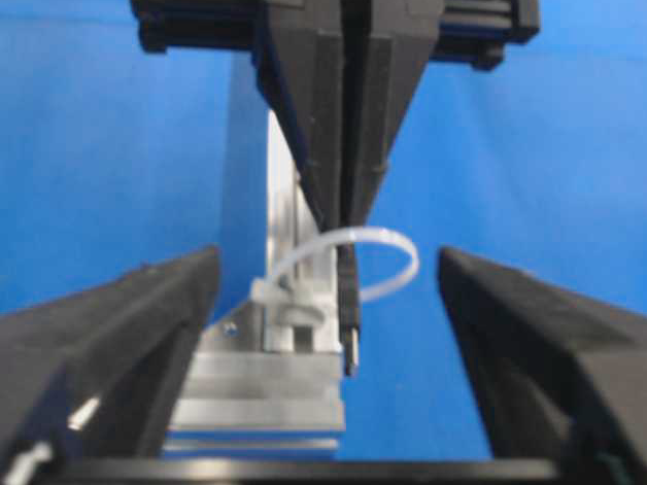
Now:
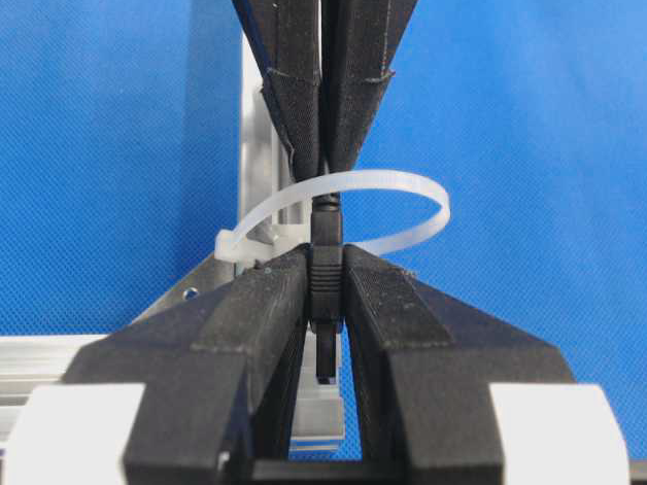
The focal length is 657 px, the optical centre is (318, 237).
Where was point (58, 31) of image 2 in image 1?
[128, 144]
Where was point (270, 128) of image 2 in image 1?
[289, 218]
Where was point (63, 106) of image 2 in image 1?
[129, 197]
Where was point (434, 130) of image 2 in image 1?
[409, 232]
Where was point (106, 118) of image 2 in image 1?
[162, 208]
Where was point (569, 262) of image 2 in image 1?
hidden
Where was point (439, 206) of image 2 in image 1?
[412, 286]
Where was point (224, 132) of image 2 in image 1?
[251, 223]
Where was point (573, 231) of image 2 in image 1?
hidden
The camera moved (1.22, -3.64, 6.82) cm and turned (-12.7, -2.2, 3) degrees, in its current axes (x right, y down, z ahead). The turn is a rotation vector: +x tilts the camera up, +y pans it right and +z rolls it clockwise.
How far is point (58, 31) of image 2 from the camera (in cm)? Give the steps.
In image 1: (128, 144)
Lens distortion: small
Without the rotation = (128, 144) rotated by (12.7, 2.2, -3) degrees = (136, 0)
Parallax in x = 136 − 58 = 78 px
Pixels from centre = 136 − 318 = -182 px
Depth = (focal length × move right − pixels from centre × move ahead) / parallax = (657 × 1.22 − (-182) × 6.82) / 78 = (801.54 − (-1241.24)) / 78 = 2042.78 / 78 = 26.2 cm
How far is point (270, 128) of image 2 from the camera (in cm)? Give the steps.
In image 1: (289, 218)
Lens distortion: small
Without the rotation = (289, 218) rotated by (12.7, 2.2, -3) degrees = (309, 70)
Parallax in y = 70 − 128 = -58 px
Pixels from centre = 70 − 237 = -167 px
Depth = (focal length × move down − pixels from centre × move ahead) / parallax = (657 × (-3.64) − (-167) × 6.82) / (-58) = (-2391.48 − (-1138.94)) / (-58) = -1252.54 / (-58) = 21.6 cm
